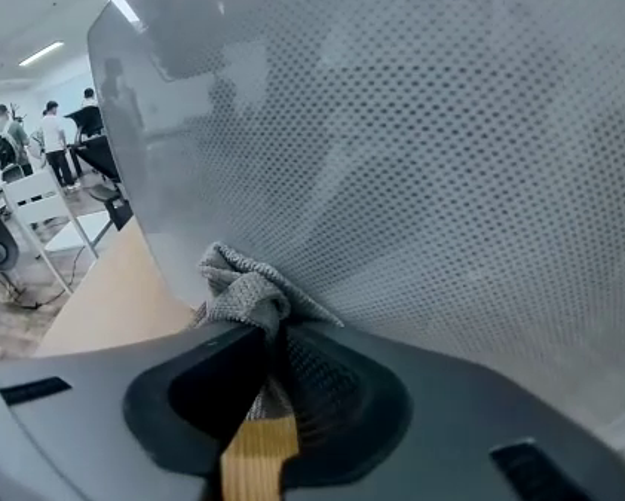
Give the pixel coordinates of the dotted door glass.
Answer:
(456, 186)

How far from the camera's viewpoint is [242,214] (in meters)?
0.108

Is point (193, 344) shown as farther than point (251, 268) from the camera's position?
No

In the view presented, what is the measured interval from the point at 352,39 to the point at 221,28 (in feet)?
0.192

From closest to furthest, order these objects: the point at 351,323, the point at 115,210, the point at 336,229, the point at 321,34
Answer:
the point at 321,34 → the point at 336,229 → the point at 351,323 → the point at 115,210

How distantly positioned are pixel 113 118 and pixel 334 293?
0.181 metres

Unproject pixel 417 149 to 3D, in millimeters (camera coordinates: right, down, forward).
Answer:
(37, -33, 69)

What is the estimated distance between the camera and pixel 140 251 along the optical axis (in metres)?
0.296

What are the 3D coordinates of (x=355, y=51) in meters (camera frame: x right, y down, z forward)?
(0.016, -0.063, 0.056)

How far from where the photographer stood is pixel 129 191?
0.451 ft

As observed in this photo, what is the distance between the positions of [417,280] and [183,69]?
5.65 inches

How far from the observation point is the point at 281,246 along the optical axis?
11.0cm

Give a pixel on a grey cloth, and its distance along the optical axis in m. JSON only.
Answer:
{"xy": [245, 292], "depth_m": 0.104}

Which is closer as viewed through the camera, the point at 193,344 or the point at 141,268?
the point at 193,344

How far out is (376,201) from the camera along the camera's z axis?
8.5 centimetres

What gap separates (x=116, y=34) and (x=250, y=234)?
14.4 cm

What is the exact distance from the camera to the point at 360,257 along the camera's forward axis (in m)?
0.102

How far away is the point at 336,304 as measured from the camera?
0.116 m

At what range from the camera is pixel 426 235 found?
0.275 feet
